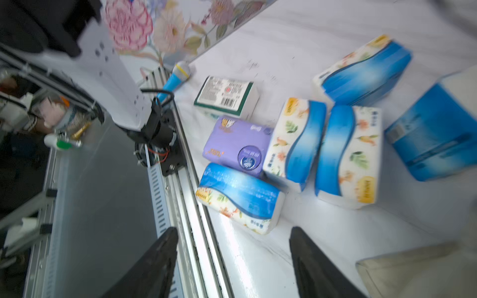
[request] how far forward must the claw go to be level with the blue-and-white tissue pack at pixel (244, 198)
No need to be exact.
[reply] Roughly 5 in ahead of the tips.
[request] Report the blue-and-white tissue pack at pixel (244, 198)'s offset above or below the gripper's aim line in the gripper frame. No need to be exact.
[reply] Move the gripper 4 in down.
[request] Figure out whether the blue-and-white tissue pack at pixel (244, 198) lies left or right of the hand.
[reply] Confirmed: right.
